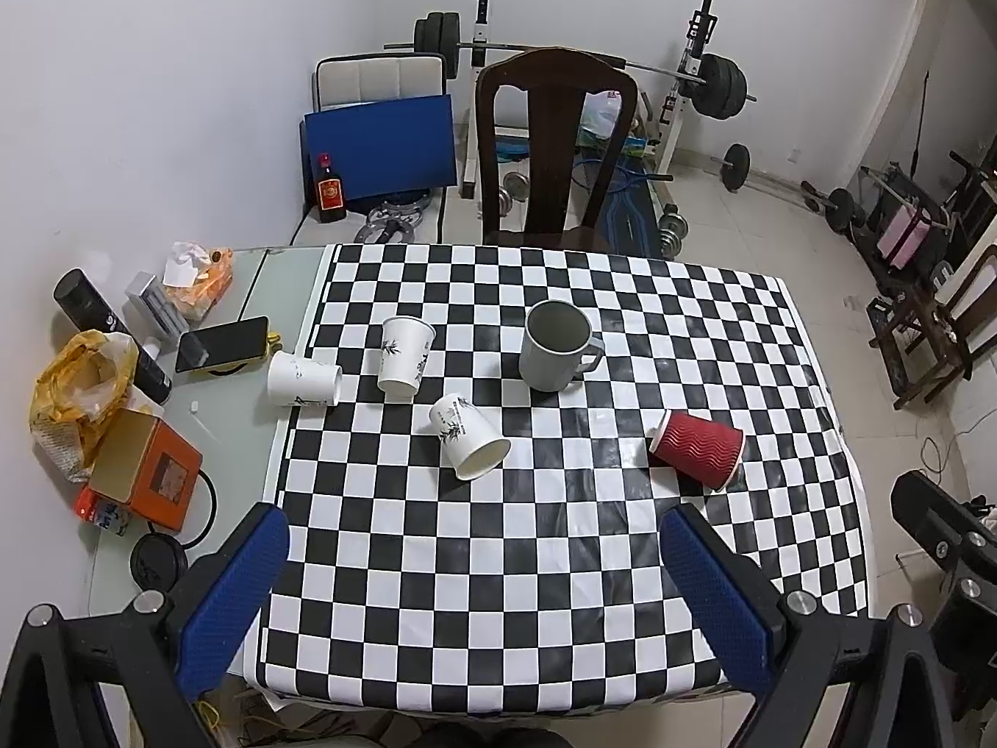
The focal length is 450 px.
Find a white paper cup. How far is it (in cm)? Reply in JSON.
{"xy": [469, 436], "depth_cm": 51.5}
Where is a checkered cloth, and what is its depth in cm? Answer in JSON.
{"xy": [542, 582], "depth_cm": 48.7}
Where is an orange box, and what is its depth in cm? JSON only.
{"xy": [149, 468], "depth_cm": 43.2}
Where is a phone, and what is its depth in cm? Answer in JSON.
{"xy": [223, 344], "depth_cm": 63.1}
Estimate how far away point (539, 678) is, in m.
0.42
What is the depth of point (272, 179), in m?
1.03
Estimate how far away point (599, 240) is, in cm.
134.4
